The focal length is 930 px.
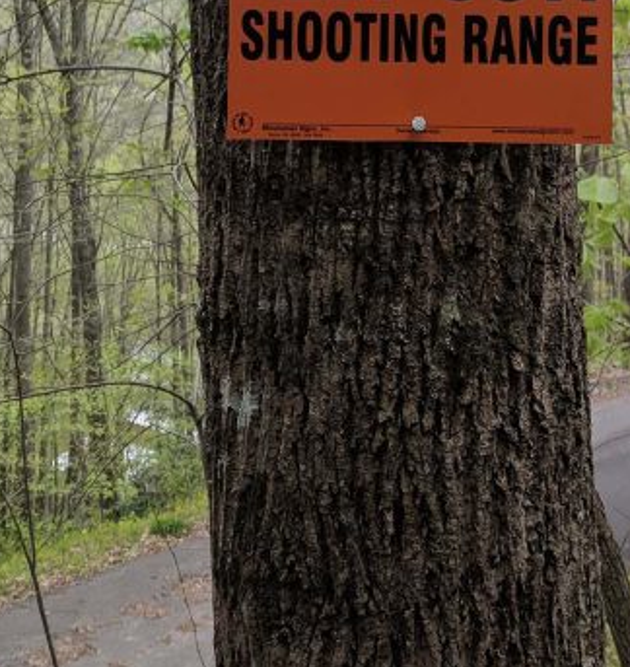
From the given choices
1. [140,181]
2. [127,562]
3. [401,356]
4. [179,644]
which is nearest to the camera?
[401,356]

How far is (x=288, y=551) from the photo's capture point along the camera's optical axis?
1.17 metres

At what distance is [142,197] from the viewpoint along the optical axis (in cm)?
385

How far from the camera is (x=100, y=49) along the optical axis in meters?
13.0

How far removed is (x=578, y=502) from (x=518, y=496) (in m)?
0.12

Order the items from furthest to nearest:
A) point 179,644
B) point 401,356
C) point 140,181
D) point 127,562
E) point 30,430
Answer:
point 30,430, point 127,562, point 179,644, point 140,181, point 401,356

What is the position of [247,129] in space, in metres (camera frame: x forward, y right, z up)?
(1.18, -0.08, 0.26)

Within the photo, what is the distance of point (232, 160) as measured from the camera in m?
1.21

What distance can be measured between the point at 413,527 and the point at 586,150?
2740 mm

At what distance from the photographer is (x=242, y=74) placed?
46.6 inches

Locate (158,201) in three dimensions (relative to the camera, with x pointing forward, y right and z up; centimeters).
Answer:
(381, -63, 54)

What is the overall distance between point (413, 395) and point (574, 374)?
0.80 ft

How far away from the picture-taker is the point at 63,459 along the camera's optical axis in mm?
13705

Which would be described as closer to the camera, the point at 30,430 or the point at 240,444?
the point at 240,444

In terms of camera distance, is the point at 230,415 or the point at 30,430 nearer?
the point at 230,415

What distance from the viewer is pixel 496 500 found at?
1150mm

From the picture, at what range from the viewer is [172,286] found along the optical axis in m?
6.63

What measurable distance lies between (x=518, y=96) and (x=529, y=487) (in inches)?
19.5

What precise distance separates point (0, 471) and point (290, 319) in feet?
39.2

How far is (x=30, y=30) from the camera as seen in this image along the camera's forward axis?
16.2 ft

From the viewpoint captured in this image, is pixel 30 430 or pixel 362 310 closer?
pixel 362 310

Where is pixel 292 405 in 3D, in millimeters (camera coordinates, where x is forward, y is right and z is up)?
(1165, -26, -88)

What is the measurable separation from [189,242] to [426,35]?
3299mm
